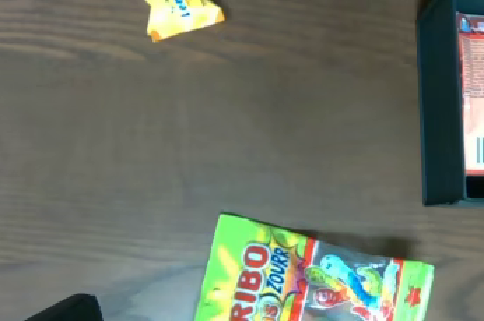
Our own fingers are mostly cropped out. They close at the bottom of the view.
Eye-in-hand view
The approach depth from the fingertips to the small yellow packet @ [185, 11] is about 33 cm.
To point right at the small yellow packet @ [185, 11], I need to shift 11 cm to the left and 2 cm up.
